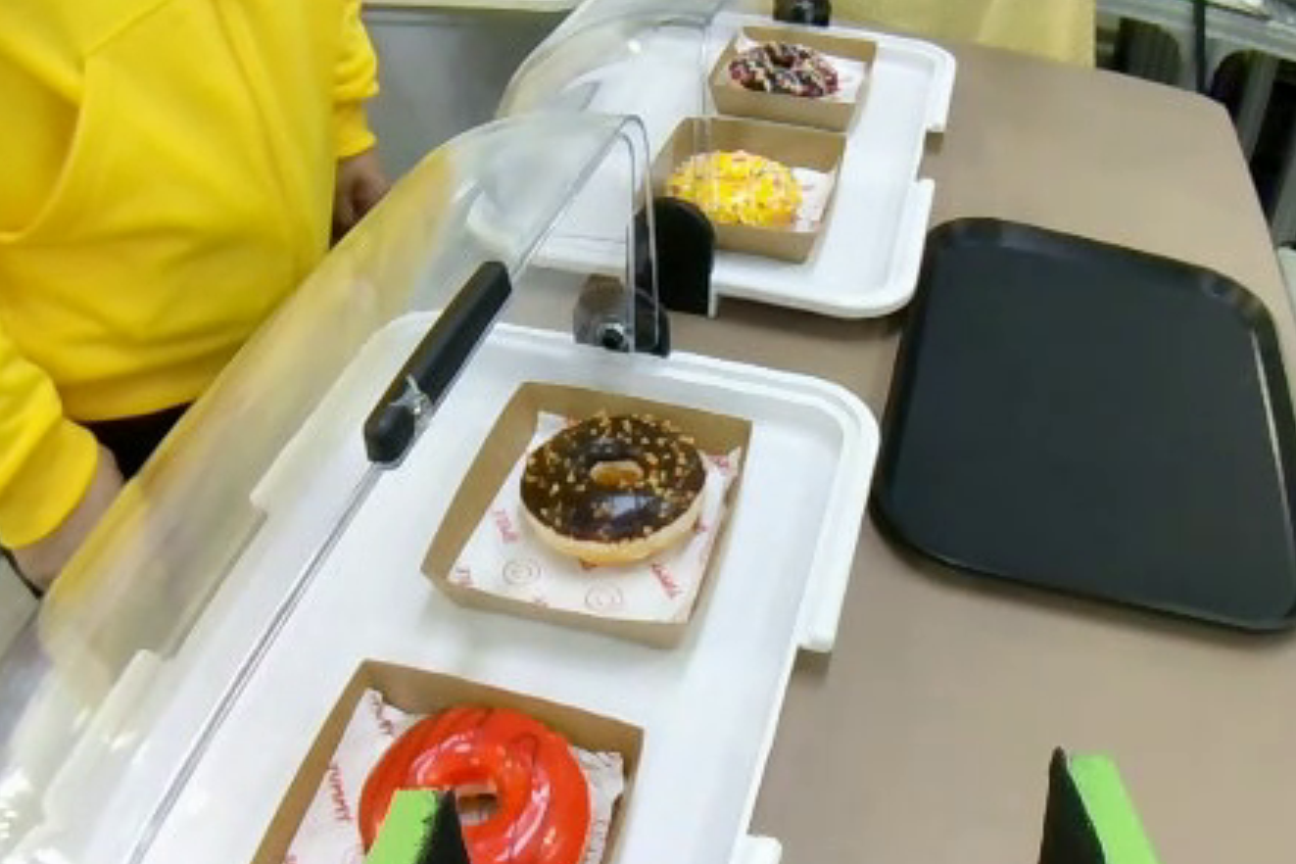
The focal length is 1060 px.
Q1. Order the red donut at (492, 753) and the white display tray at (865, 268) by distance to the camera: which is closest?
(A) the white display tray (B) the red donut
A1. B

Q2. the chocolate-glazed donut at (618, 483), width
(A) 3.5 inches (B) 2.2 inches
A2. A

